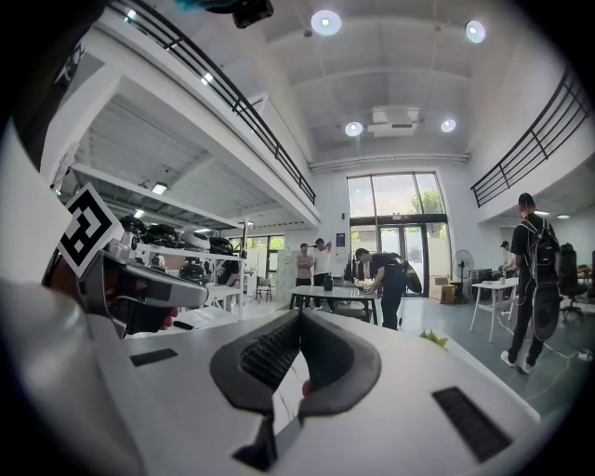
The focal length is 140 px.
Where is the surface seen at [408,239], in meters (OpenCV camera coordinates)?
(3.601, 0.013, 4.079)

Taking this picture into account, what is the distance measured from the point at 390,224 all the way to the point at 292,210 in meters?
3.393

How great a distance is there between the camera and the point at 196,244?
4.321 feet

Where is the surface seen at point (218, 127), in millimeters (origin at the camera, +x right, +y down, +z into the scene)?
(-999, -1328, 1268)

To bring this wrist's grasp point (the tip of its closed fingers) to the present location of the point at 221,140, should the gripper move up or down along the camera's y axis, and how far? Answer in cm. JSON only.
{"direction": "up", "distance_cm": 123.1}

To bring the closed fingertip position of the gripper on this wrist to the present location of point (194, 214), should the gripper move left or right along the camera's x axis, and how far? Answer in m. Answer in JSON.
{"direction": "left", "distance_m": 1.232}

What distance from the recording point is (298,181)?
389.4cm

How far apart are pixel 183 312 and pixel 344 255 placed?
4.277 meters

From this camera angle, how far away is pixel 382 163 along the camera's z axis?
4.468 meters

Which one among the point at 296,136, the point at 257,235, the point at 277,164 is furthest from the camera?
the point at 257,235

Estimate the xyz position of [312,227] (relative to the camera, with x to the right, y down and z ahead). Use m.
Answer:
(0.381, -0.401, 4.792)

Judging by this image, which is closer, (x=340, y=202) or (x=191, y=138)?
(x=191, y=138)

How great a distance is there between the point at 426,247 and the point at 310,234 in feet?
13.249

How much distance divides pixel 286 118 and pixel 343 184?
115.08 inches

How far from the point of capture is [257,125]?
7.321 feet

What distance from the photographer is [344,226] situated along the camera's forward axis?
4632 mm

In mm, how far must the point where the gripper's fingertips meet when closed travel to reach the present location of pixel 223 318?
2024

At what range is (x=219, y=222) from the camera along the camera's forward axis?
5.642ft

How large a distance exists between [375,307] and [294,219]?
12.337 feet

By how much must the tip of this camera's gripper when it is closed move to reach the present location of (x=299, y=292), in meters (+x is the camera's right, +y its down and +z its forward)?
(-0.020, 0.680, 1.750)

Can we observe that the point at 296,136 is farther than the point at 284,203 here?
Yes

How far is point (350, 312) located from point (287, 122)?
4.892m

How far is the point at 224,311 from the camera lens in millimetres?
1764

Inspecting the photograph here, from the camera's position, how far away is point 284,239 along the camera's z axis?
5300mm

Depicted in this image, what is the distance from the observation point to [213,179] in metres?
2.408

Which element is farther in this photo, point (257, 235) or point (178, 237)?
point (257, 235)

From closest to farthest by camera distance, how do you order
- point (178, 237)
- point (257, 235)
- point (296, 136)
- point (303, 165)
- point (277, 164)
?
point (178, 237) → point (277, 164) → point (296, 136) → point (303, 165) → point (257, 235)
